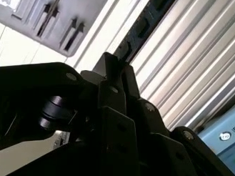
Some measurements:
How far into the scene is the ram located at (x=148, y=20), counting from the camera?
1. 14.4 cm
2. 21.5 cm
1.
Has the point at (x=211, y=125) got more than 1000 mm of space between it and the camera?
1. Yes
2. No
2.
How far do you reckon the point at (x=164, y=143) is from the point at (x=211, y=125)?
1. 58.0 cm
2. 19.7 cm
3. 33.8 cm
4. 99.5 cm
3.
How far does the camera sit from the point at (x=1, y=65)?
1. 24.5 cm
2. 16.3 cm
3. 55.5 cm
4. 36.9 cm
4.
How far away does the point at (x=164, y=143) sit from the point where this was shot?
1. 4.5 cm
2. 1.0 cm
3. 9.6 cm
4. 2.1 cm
3.
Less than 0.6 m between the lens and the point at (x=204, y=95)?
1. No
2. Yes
2.
